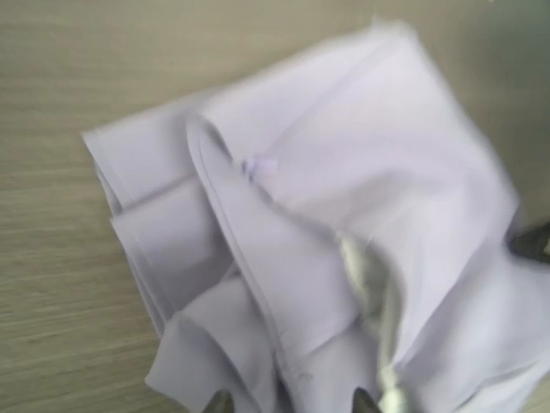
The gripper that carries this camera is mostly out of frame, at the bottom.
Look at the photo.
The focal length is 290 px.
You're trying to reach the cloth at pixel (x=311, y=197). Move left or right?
Right.
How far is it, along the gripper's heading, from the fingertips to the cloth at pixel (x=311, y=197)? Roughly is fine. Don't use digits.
Four inches.
